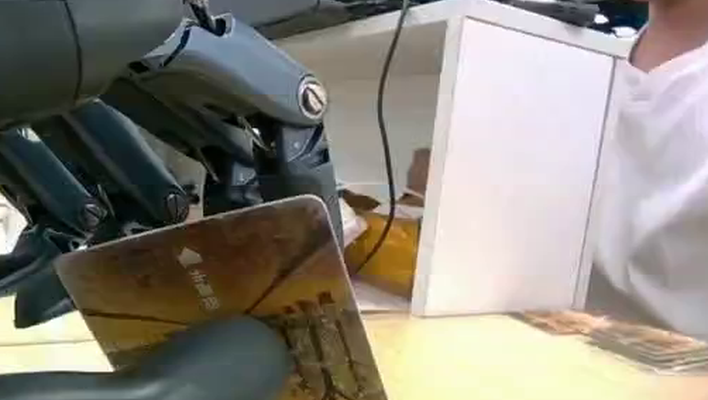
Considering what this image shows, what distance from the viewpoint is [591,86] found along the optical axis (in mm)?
546

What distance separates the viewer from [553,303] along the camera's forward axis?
55.5 centimetres

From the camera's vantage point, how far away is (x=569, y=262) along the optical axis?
55.8cm

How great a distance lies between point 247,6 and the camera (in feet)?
2.126

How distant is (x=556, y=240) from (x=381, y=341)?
0.736 ft

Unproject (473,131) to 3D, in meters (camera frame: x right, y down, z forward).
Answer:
(0.088, -0.051, 0.479)

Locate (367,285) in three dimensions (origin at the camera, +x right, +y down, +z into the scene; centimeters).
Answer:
(1.0, 7.9, 56.2)

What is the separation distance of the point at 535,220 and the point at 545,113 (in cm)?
8.8

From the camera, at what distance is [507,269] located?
1.700ft

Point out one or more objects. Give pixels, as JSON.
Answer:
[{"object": "card", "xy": [322, 378]}]

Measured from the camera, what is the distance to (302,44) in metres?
0.638

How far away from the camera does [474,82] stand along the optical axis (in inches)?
18.64

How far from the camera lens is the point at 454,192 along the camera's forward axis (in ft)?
1.565
